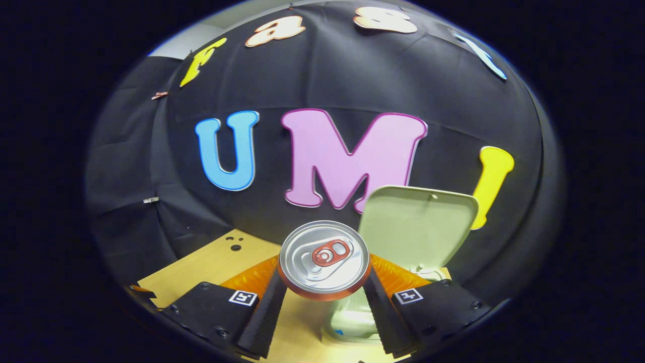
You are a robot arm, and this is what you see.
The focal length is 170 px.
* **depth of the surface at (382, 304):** 6.0 cm
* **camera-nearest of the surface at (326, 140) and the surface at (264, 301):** The surface at (264, 301)
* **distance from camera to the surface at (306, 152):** 39.6 cm
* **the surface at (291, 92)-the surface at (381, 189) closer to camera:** The surface at (381, 189)
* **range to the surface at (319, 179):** 41.8 cm
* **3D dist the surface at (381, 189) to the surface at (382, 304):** 16.1 cm
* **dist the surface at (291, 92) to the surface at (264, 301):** 44.5 cm
